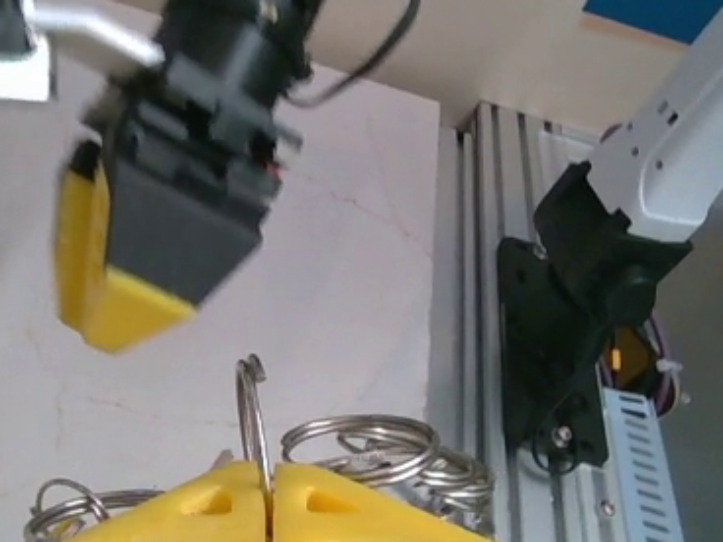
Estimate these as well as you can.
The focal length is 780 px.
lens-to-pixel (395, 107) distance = 76.9 centimeters.
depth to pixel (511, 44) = 77.9 centimeters.
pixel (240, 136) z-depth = 25.6 centimeters.
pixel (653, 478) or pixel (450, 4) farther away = Pixel (450, 4).
